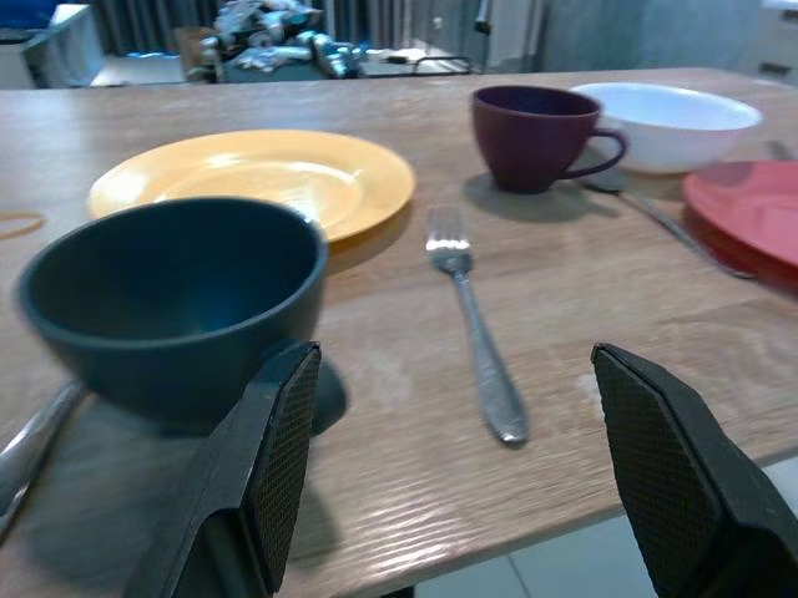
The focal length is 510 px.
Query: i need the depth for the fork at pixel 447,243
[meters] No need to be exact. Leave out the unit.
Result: 0.33
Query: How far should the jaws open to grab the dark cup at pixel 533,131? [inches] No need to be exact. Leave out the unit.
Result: 4
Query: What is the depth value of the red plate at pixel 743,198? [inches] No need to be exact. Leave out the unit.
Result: 15
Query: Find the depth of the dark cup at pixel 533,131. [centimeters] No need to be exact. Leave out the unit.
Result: 35
